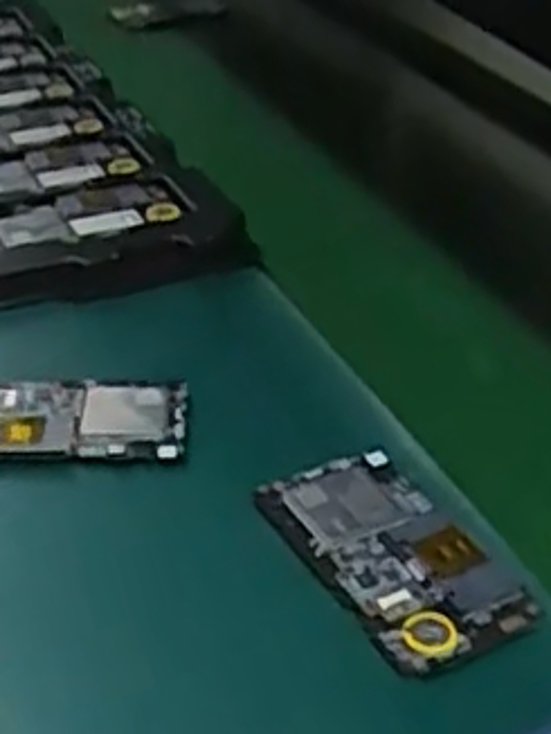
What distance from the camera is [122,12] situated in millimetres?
1250

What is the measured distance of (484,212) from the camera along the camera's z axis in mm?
1270

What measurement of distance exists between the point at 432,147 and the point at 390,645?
0.821 metres

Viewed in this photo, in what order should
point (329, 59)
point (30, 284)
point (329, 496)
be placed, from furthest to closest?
point (329, 59)
point (30, 284)
point (329, 496)

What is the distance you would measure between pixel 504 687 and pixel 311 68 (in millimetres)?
851

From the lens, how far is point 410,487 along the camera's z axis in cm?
56.9

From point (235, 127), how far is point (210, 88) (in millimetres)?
47

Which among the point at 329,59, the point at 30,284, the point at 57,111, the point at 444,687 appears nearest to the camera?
the point at 444,687

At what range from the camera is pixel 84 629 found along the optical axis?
0.494 m

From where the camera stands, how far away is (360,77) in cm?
121.2

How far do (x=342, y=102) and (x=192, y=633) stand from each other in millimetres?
825

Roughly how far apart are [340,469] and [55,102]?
1.646ft

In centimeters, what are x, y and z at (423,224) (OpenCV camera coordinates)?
(15.1, -14.6, 129.4)

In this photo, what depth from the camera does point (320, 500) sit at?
0.560 m

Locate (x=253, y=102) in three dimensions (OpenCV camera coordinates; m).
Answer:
(-0.023, -0.262, 1.239)

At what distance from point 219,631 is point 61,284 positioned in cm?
29.0

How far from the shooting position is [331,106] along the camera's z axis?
123.7 centimetres

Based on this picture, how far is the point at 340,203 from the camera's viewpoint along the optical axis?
4.278ft

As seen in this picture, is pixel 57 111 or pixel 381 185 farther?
pixel 381 185

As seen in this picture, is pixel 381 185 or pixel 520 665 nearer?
pixel 520 665

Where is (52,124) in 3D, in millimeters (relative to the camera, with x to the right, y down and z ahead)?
(-167, -181, 926)

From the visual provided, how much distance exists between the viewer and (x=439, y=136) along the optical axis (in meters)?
1.230
